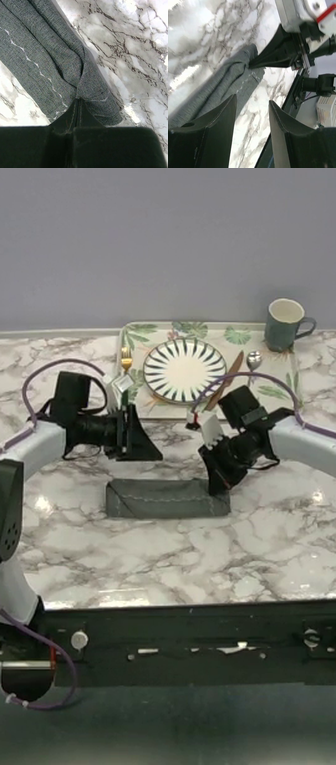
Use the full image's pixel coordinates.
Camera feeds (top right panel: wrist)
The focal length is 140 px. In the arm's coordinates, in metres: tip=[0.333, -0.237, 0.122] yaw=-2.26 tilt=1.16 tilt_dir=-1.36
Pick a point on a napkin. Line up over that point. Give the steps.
Napkin: at (224, 86)
Spot straight below the gripper: (202, 95)
Offset right in the image ≈ 0.040 m
Offset up in the image ≈ 0.011 m
Image right, in the arm's axes = (cos(yaw), sin(yaw)) = (cos(-2.26), sin(-2.26)) = (-0.636, -0.772)
Image up, in the arm's axes = (-sin(yaw), cos(yaw)) = (0.772, -0.636)
Move = offset right * image right + offset up * image up = 0.040 * (-0.636, -0.772) + 0.011 * (0.772, -0.636) = (-0.017, -0.038) m
New position = tip + move = (0.333, -0.237) + (-0.017, -0.038) = (0.316, -0.275) m
Length of the move = sqrt((-0.017)^2 + (-0.038)^2) = 0.042 m
Lined up before moving (within 0.02 m)? 0.042 >= 0.02, so no
